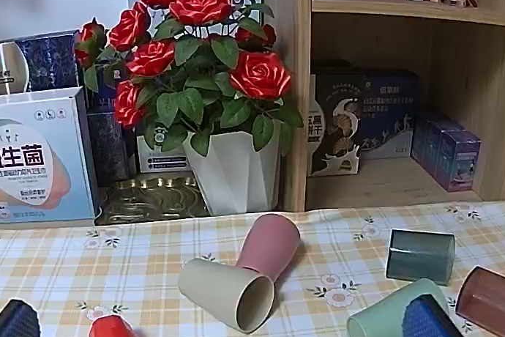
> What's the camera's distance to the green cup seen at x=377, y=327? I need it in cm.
43.2 cm from the camera.
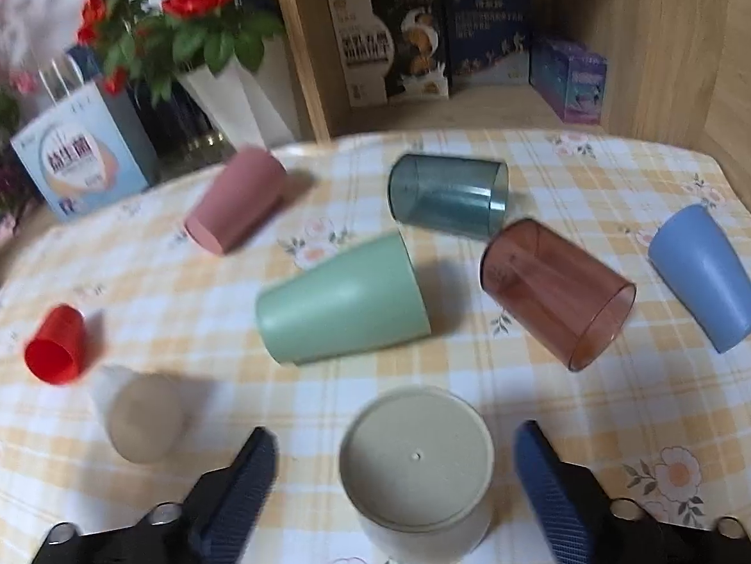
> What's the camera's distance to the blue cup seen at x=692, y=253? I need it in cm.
23.0 cm from the camera.
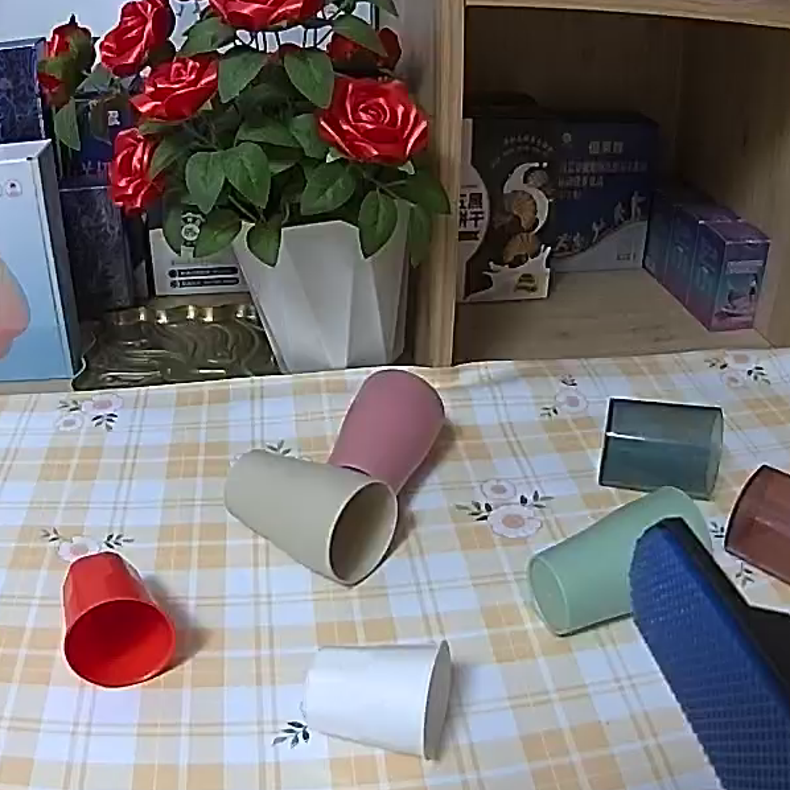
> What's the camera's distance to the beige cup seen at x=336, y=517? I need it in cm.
47.5 cm from the camera.
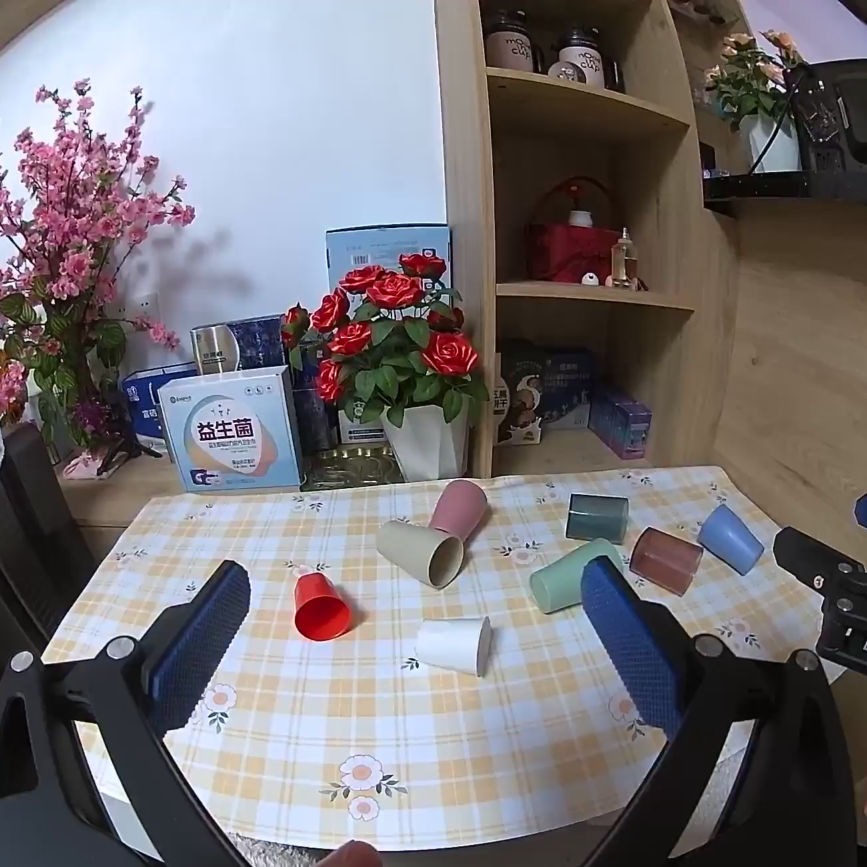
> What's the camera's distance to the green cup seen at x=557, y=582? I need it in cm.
43.2 cm from the camera.
